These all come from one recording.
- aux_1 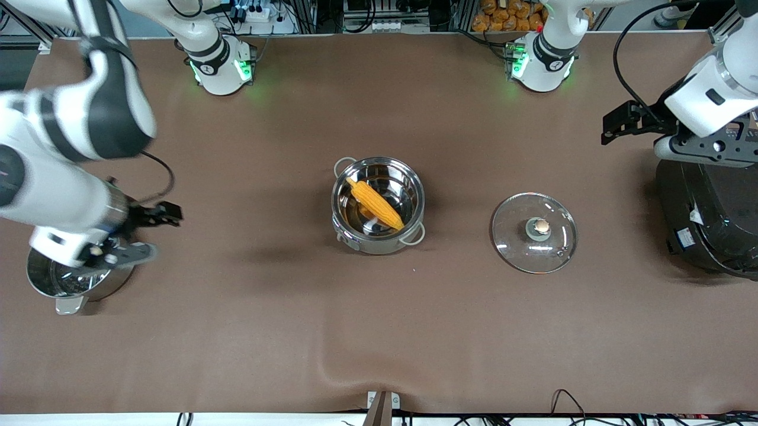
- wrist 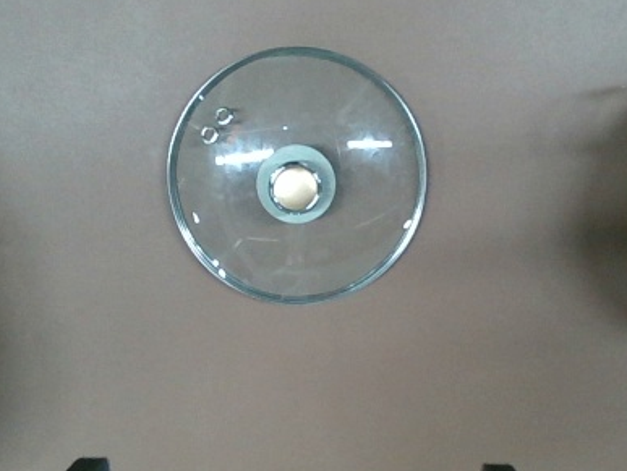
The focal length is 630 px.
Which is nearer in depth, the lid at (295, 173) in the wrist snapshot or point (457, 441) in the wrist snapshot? the lid at (295, 173) in the wrist snapshot
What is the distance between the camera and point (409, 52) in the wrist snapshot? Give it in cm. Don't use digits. fifty-seven centimetres
